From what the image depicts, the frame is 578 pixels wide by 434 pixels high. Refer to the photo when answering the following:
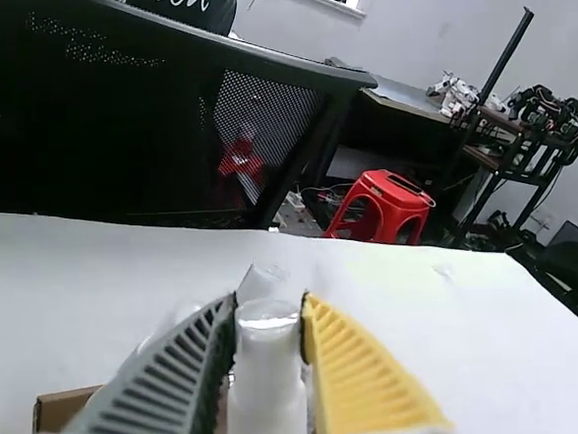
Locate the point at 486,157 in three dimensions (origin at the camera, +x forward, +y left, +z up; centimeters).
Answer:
(190.7, -84.0, 25.2)

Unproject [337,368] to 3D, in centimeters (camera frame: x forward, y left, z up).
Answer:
(9.4, -1.0, -3.2)

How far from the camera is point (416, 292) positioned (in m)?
0.506

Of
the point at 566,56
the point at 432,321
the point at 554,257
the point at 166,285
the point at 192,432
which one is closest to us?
the point at 192,432

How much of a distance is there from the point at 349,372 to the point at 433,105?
2.145 meters

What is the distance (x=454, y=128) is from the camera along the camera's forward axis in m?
2.033

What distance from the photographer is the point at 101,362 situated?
28.6cm

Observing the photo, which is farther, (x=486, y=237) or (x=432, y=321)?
(x=486, y=237)

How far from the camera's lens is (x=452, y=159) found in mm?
2113

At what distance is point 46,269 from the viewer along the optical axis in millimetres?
335

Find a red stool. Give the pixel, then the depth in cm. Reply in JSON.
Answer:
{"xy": [387, 202], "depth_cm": 158.1}

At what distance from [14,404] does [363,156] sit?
6.639ft

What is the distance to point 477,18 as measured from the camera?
2.319m

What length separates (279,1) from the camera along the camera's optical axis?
81.47 inches

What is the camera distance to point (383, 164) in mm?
2195

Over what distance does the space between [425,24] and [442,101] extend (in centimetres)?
48.3

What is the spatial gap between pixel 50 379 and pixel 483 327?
42.2 centimetres

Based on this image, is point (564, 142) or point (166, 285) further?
point (564, 142)
